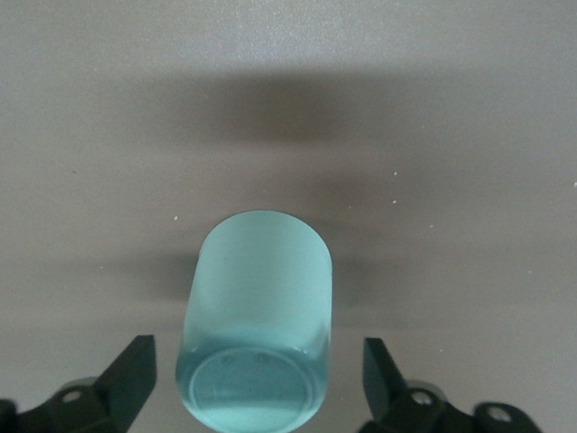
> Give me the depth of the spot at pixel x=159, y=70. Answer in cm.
16.5 centimeters
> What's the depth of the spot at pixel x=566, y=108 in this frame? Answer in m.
0.166 meters
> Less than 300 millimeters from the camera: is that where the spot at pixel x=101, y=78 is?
yes
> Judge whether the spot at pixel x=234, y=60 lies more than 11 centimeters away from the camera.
yes
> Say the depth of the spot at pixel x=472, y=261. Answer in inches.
7.8 inches
